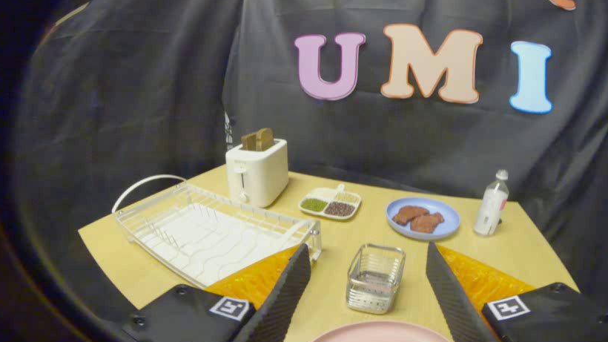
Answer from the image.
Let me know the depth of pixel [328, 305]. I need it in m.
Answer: 0.373
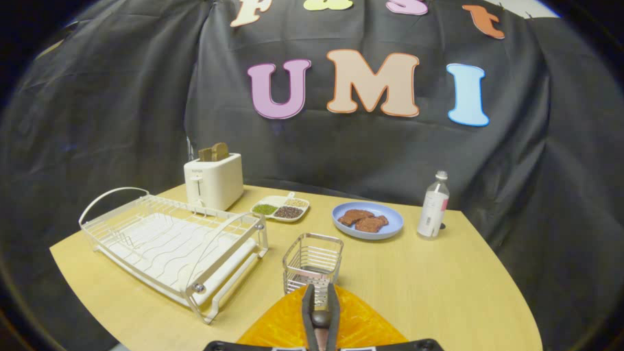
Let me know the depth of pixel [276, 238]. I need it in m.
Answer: 0.546
